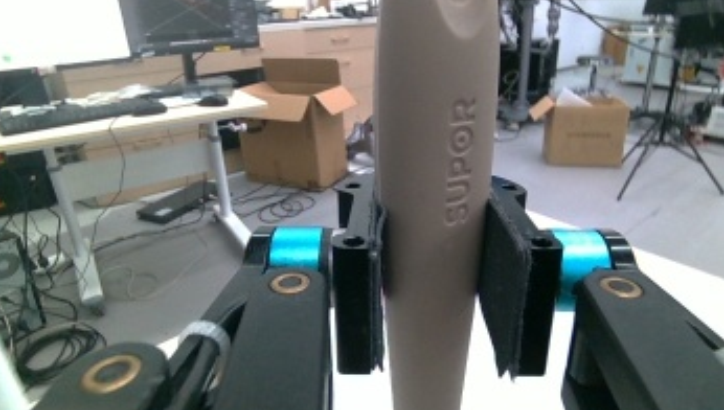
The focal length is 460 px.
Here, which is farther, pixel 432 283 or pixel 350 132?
pixel 350 132

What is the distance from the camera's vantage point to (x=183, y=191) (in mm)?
2502

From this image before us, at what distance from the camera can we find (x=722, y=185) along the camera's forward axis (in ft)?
7.669

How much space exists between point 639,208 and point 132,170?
2.297 meters

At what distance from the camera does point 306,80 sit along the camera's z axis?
2.574 meters

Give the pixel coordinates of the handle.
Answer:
[425, 254]

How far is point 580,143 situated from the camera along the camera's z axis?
2.620 meters

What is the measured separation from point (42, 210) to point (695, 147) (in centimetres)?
373.3

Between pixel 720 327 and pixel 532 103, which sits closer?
pixel 720 327

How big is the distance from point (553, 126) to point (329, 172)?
134.8cm

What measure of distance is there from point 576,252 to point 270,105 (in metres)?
2.363

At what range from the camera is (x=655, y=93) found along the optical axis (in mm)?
4152

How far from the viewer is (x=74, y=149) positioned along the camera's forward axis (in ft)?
6.242

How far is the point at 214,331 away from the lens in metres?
0.067

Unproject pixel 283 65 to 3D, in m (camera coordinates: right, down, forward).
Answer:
(-0.451, -0.805, 2.616)

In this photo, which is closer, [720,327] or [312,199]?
[720,327]

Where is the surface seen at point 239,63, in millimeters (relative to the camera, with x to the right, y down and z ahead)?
(-704, -817, 2624)

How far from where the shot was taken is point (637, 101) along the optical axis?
150.41 inches
